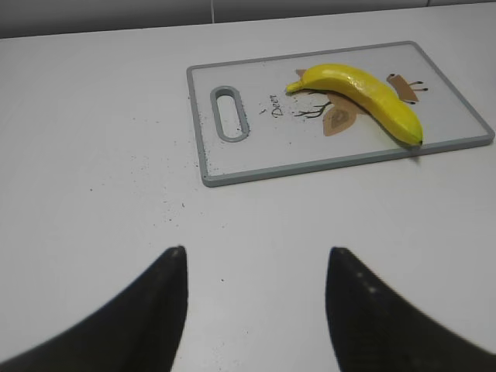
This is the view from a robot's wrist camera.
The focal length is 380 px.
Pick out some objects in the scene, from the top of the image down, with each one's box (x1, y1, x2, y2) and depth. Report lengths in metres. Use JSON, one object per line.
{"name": "white cutting board", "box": [188, 42, 494, 187], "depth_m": 0.460}
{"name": "yellow banana", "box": [286, 64, 423, 146], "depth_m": 0.482}

